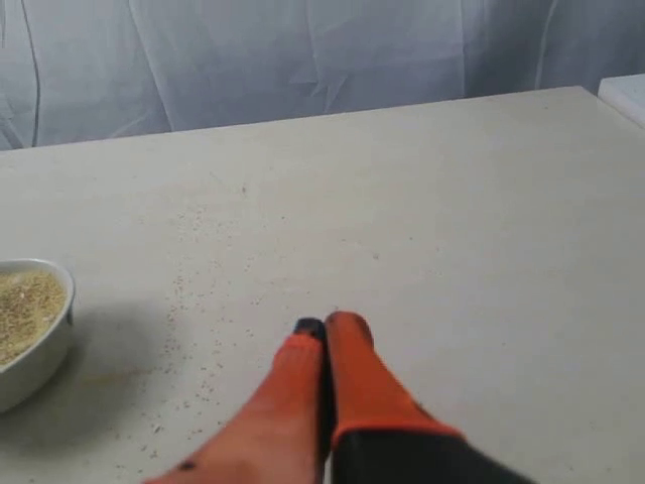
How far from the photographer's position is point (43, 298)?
35.6 centimetres

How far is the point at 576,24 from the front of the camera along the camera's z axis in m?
0.71

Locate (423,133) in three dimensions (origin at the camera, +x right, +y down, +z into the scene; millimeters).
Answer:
(123, -106, 597)

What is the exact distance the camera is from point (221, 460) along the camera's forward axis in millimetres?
65

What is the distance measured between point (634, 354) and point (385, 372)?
0.30 metres

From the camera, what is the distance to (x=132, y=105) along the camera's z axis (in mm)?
782

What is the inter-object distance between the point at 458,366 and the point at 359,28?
0.55m

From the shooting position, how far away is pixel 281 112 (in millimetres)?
794

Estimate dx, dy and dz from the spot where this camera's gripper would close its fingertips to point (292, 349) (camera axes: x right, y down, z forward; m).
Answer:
(-0.007, -0.008, -0.021)

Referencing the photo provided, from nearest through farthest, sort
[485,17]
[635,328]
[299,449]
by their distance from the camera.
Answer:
[299,449] → [635,328] → [485,17]

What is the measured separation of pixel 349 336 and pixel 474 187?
418 millimetres

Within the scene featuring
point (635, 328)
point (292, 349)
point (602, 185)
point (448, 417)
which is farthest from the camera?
point (602, 185)

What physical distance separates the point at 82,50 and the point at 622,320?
75.0cm

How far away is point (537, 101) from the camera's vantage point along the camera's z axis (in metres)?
0.64

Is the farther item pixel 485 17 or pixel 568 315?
pixel 485 17

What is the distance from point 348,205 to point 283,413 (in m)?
0.41

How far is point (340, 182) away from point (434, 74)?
1.079 feet

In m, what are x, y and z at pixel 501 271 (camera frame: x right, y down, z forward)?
(0.140, 0.039, 0.389)

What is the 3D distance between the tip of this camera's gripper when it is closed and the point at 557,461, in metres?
0.21

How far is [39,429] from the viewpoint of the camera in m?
0.32

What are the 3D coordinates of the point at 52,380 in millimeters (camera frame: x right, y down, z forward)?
(-185, 109, 345)

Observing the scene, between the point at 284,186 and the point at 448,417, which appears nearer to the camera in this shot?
the point at 448,417

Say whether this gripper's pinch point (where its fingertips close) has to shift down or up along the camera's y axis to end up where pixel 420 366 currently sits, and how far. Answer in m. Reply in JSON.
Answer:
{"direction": "down", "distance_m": 0.060}

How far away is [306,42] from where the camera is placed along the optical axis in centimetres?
73.2

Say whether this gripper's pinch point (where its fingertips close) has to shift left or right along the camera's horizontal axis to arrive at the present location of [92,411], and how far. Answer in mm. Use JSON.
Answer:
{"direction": "left", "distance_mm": 148}

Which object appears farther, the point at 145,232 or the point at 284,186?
the point at 284,186

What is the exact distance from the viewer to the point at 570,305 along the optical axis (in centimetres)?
35.4
